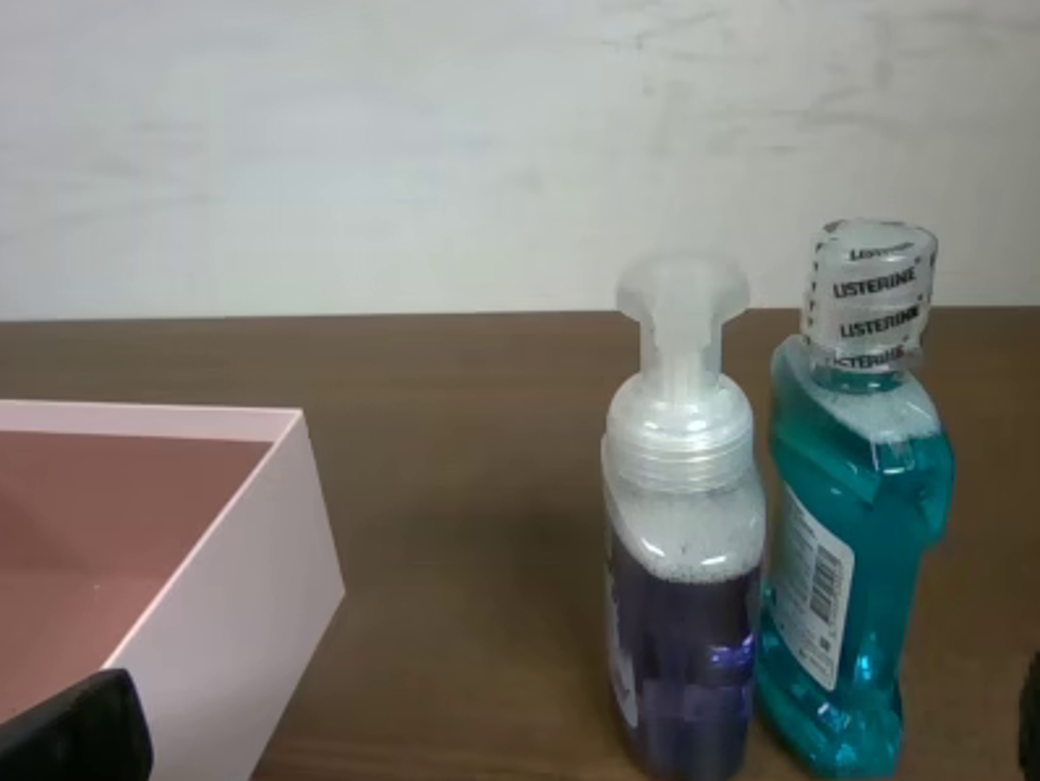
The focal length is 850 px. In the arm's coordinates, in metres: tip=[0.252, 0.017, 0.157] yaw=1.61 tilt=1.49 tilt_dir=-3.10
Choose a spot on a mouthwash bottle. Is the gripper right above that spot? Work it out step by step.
Mouthwash bottle: at (863, 458)
Spot straight below the gripper: below the picture
Gap right in the picture: about 0.078 m
Gap up in the picture: about 0.116 m
Picture right, in the arm's axes = (cos(yaw), sin(yaw)) = (cos(1.61), sin(1.61)) = (-0.039, 0.999)
Picture up, in the arm's axes = (-sin(yaw), cos(yaw)) = (-0.999, -0.039)
Move = gap right * picture right + gap up * picture up = 0.078 * (-0.039, 0.999) + 0.116 * (-0.999, -0.039) = (-0.119, 0.073) m
New position = tip + move = (0.252, 0.017) + (-0.119, 0.073) = (0.133, 0.090) m
Length of the move = sqrt((-0.119)^2 + 0.073^2) = 0.140 m
Lined up (within 0.02 m)? 0.140 >= 0.02, so no
